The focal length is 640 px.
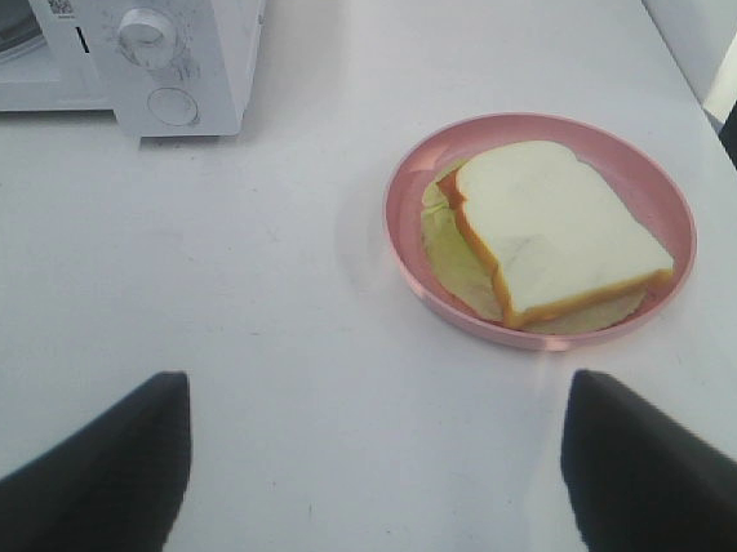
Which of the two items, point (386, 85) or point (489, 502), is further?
point (386, 85)

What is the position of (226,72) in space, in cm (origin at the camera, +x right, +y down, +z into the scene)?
(-10.3, -14.8, 46.7)

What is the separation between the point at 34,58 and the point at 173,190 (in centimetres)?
16.2

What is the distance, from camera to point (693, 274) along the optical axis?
443 millimetres

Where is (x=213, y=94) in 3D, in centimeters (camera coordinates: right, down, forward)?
(-11.6, -13.6, 48.2)

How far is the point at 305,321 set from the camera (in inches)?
16.71

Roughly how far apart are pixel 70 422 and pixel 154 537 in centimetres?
31.7

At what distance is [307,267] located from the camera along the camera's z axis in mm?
452

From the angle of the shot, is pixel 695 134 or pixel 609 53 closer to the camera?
pixel 695 134

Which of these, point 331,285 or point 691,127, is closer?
point 331,285

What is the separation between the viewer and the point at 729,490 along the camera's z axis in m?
0.079

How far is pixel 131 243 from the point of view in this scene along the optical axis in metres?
0.470

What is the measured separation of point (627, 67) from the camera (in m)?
0.590

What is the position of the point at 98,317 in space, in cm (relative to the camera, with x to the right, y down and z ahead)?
(-17.7, 2.7, 43.0)

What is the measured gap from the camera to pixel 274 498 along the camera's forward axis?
355mm

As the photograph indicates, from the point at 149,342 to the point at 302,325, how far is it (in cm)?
9.8

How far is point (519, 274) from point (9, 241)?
361 millimetres

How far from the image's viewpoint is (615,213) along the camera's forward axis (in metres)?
0.410

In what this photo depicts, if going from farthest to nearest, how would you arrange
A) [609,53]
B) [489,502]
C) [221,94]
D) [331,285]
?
[609,53]
[221,94]
[331,285]
[489,502]

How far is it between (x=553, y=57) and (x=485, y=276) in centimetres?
29.8

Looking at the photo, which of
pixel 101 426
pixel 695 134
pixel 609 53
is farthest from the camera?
pixel 609 53

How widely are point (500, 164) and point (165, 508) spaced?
37.2cm

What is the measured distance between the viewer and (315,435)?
0.376m
